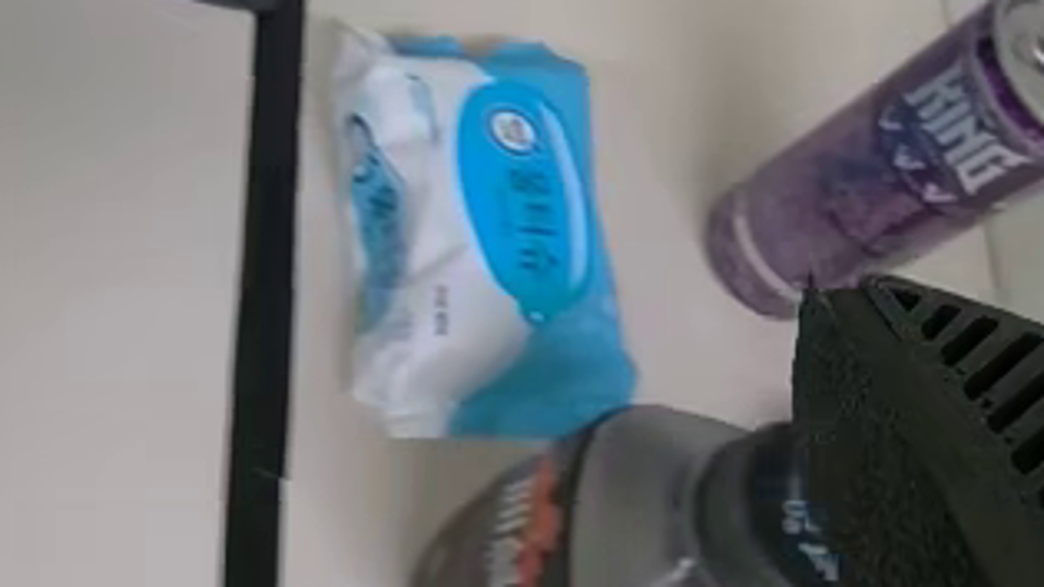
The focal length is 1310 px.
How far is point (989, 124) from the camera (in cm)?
37.5
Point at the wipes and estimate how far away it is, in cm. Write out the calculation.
Location: (485, 253)
Opposite edges: (351, 244), (595, 220)
Apparent span = sqrt((595 - 351)^2 + (244 - 220)^2) = 245 px
True span: about 8.0 cm
Depth = focal length * true span / apparent span = 1310 * 8.0 / 245 = 42.8 cm
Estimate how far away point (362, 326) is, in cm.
41.2
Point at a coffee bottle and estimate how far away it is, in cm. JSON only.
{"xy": [584, 585], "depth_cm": 29.6}
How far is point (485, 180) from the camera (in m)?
0.400
